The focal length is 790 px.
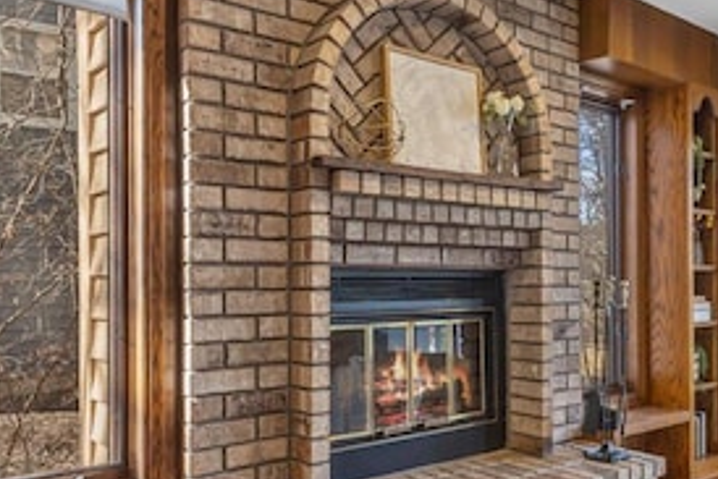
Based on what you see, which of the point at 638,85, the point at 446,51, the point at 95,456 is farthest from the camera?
the point at 638,85

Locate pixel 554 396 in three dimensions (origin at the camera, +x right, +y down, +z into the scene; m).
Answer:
(0.91, 0.73, 3.53)

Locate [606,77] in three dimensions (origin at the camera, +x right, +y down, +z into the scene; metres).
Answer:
(1.33, -0.88, 4.09)

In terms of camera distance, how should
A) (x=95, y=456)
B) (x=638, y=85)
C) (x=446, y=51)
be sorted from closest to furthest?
(x=95, y=456) < (x=446, y=51) < (x=638, y=85)

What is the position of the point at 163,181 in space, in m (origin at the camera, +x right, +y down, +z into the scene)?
(-0.60, -0.18, 2.78)

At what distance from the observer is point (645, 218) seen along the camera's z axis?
4.18 meters

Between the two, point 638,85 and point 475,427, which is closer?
point 475,427

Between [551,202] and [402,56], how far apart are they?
94 cm

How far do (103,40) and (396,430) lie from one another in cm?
179

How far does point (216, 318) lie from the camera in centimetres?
274

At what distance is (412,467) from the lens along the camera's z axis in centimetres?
331

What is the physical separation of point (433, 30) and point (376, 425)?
1.66 meters

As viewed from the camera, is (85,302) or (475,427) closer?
(85,302)

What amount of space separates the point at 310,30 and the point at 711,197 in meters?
2.58

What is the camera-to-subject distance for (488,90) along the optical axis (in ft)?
11.3

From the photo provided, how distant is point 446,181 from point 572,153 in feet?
3.02

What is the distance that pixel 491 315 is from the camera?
3.65 meters

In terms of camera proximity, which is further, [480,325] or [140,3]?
[480,325]

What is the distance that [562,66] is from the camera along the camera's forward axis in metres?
3.75

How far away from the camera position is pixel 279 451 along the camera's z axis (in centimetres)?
285

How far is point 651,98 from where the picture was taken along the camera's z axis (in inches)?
167

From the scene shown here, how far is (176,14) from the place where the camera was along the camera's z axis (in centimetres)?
281

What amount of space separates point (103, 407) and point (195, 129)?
0.94 metres
